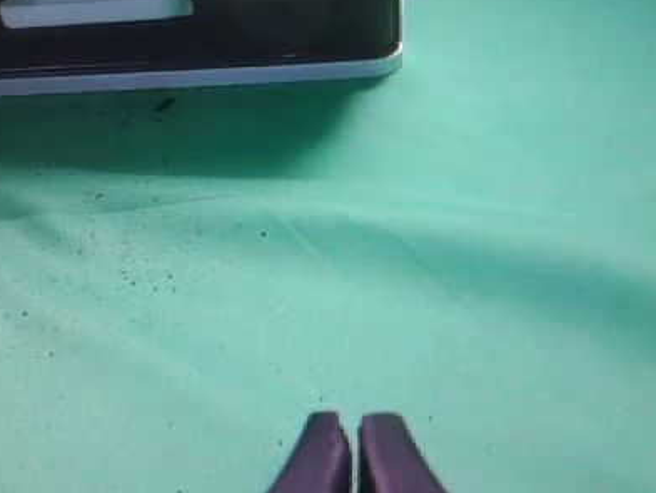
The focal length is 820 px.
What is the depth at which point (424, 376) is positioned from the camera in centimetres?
28.1

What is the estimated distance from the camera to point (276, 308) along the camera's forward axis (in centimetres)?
31.6

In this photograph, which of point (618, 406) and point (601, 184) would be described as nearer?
point (618, 406)

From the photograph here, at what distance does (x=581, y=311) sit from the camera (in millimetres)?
296

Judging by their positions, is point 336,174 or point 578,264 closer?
point 578,264

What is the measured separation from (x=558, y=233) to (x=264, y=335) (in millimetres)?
127

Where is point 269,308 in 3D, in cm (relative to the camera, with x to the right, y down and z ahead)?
(-2.2, 2.4, 31.6)

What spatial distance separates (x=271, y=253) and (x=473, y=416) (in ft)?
0.380

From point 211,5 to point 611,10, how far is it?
0.245 meters

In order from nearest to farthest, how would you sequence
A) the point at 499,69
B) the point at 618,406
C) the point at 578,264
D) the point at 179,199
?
the point at 618,406 → the point at 578,264 → the point at 179,199 → the point at 499,69

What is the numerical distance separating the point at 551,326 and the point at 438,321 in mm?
40

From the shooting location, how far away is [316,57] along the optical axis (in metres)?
0.465

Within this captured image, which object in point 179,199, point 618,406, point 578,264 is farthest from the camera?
point 179,199

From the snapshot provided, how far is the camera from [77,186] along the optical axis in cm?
39.8

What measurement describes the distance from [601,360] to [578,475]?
0.048 metres

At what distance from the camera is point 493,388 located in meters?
0.274

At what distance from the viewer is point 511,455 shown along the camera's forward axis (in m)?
0.253

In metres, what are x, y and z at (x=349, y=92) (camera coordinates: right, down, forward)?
(0.012, -0.086, 0.453)

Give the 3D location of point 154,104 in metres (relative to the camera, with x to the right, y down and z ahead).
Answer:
(-0.098, -0.080, 0.464)

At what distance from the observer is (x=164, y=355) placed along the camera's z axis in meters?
0.303

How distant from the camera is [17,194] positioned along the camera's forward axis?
0.399 m

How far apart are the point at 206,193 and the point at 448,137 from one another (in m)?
0.123

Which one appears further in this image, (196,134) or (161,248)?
(196,134)
